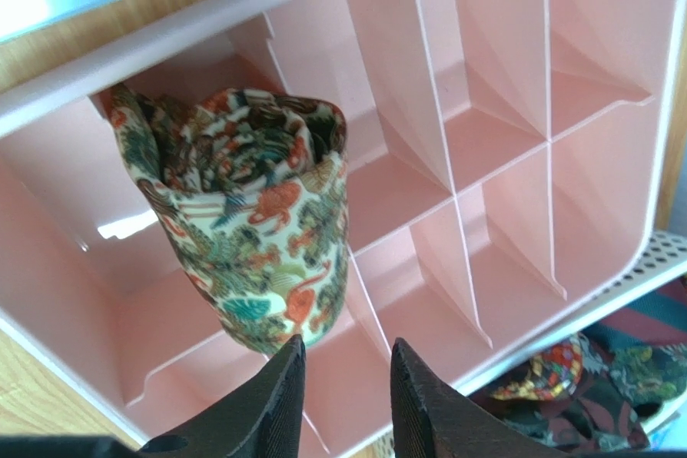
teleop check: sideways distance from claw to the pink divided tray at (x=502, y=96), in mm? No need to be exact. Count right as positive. 83
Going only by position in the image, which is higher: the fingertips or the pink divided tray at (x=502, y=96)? the pink divided tray at (x=502, y=96)
